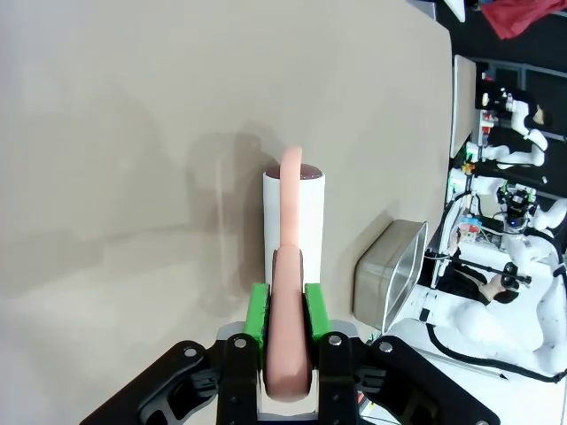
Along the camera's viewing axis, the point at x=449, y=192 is 5.8 ft out.
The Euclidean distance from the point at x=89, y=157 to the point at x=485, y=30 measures 15.1 ft.
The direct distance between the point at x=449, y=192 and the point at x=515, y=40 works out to 10.2 ft.
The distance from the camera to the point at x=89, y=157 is 0.4 ft.
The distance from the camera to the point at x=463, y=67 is 5.3 ft.
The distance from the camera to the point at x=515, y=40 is 9.5 ft.
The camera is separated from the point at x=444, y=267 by 6.7 ft.
